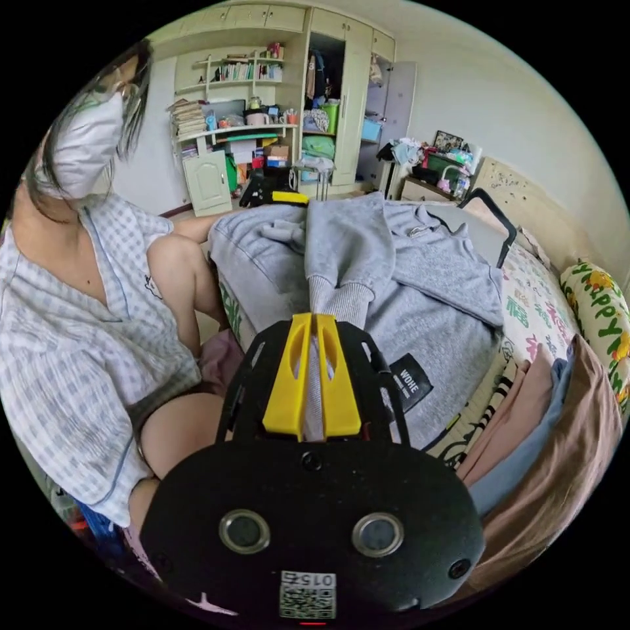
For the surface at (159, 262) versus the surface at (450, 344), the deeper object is the surface at (159, 262).
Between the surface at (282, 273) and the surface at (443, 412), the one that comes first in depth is the surface at (443, 412).
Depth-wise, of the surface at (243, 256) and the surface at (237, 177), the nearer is the surface at (243, 256).
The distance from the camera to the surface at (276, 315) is 270 millimeters.
